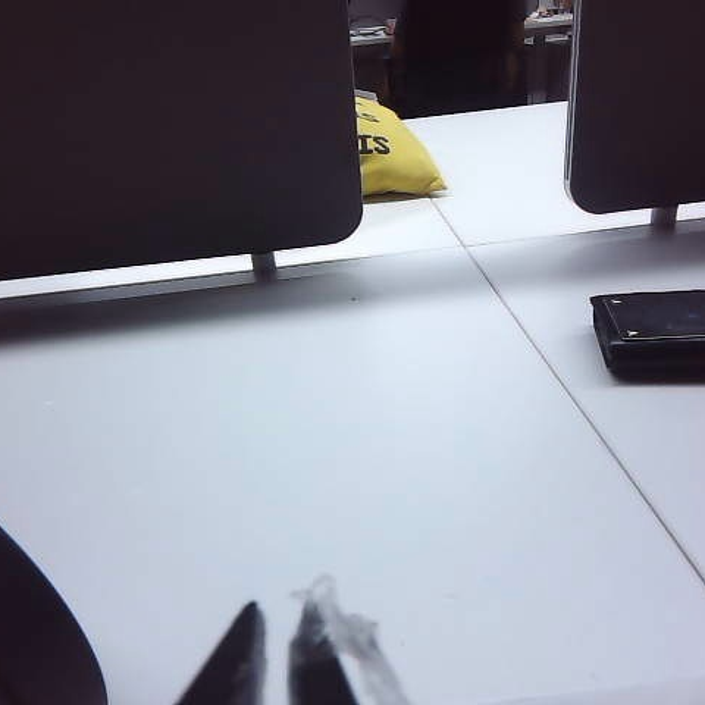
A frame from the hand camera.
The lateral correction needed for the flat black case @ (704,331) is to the right.
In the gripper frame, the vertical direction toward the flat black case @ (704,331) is down.
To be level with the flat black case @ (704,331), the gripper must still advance 12.1 in.
